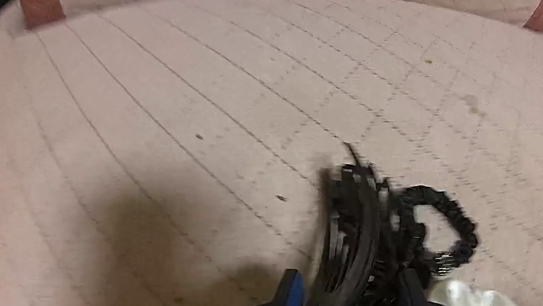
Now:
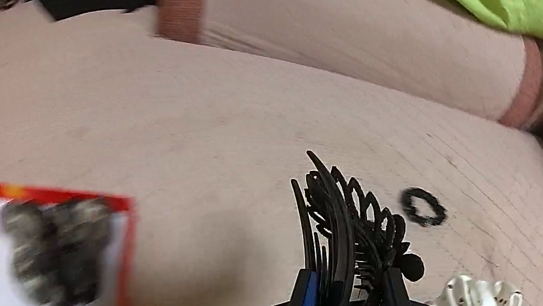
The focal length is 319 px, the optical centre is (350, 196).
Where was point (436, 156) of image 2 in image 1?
[446, 98]
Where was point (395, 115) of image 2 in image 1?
[362, 35]
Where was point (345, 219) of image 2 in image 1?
moved
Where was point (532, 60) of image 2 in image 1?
out of view
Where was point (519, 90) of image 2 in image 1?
out of view
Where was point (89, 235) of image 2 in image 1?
out of view
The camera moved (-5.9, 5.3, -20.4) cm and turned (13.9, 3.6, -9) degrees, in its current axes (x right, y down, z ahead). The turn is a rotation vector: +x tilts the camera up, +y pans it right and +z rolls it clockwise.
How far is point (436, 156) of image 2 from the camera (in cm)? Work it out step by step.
Same point in image 1: (446, 98)
Lens distortion: too large to triangulate
Estimated depth ≈ 45.4 cm
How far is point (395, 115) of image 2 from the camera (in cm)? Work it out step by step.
Same point in image 1: (362, 35)
Lens distortion: too large to triangulate
Estimated depth ≈ 48.0 cm
